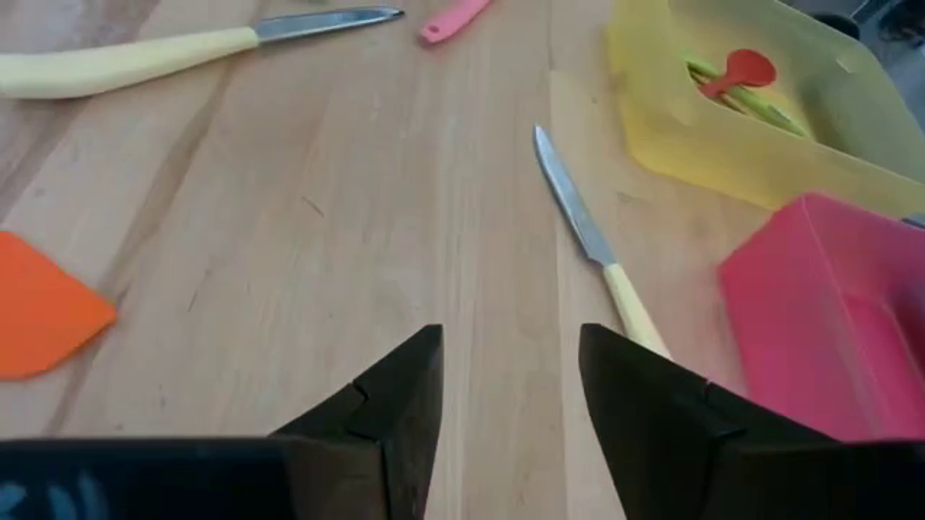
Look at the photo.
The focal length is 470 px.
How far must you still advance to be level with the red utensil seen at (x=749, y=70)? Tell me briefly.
Something like 342 mm.
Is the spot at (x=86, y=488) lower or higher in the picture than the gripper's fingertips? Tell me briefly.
The spot at (x=86, y=488) is lower in the picture.
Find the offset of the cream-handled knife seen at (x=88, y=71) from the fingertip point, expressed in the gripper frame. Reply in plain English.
Looks like 172 mm to the left, 62 mm up and 117 mm forward.
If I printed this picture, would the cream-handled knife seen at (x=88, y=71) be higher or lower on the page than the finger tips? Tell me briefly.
The cream-handled knife seen at (x=88, y=71) is higher in the picture.
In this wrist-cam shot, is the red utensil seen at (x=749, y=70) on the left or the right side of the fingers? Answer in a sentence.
The answer is right.
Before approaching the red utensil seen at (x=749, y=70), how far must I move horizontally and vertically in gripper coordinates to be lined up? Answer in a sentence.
To line the gripper up with the red utensil seen at (x=749, y=70) in its own frame, it should move 236 mm to the right and 70 mm up.
